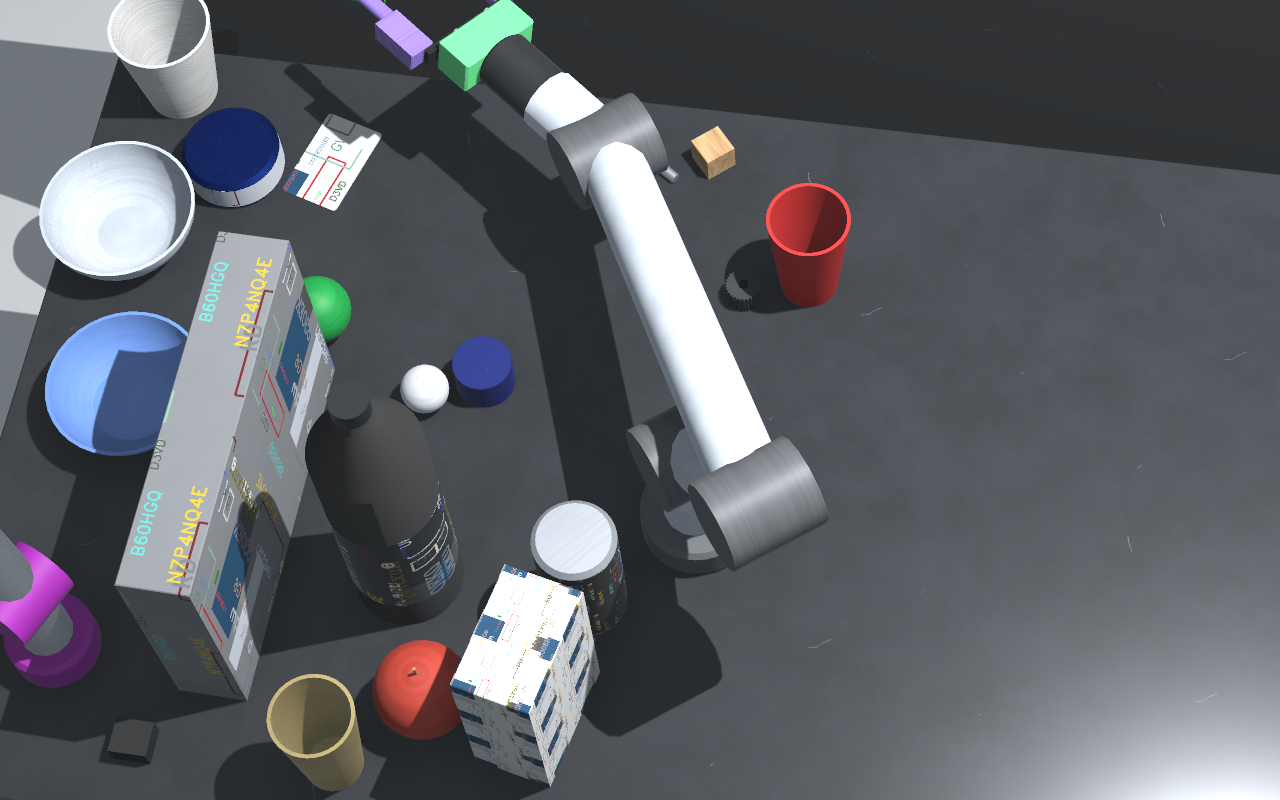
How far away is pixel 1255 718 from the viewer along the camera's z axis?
2031 mm

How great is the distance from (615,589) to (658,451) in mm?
133

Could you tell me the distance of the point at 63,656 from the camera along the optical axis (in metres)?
2.08

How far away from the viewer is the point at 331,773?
6.564 feet

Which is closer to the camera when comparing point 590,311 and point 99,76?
point 590,311

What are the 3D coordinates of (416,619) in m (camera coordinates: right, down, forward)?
(-0.177, 0.174, 2.101)

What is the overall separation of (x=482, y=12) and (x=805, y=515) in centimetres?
57.6

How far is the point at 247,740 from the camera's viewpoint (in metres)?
2.07

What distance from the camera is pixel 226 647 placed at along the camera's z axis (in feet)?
6.59

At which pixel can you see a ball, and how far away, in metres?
(424, 389), 2.160 metres

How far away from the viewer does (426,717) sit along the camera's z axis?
201.3 cm

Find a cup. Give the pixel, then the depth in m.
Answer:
(163,43), 2.338 m

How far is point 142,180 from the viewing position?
229.6cm

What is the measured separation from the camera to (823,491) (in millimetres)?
2139

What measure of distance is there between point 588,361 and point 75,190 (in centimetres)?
47.4

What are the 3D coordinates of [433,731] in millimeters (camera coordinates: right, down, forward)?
(-158, 253, 2024)

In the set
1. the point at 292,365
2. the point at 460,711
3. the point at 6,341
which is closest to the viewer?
the point at 460,711

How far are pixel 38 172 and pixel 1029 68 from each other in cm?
132.0

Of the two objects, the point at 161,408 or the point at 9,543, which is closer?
the point at 9,543
